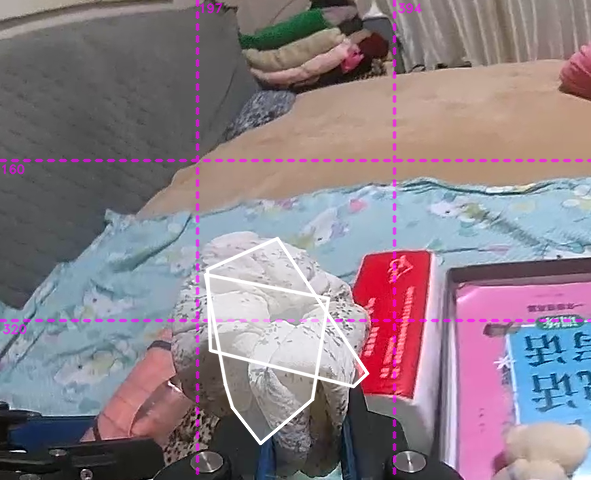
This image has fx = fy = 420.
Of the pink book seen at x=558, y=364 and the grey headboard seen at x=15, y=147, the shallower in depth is the pink book.
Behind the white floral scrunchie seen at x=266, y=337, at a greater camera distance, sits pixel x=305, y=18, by 69 inches.
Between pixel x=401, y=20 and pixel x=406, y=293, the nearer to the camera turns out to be pixel x=406, y=293.
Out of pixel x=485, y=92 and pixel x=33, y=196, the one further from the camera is pixel x=485, y=92.
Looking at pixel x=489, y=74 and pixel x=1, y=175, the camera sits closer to pixel x=1, y=175.
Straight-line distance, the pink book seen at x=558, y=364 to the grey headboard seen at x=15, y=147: 39 inches.
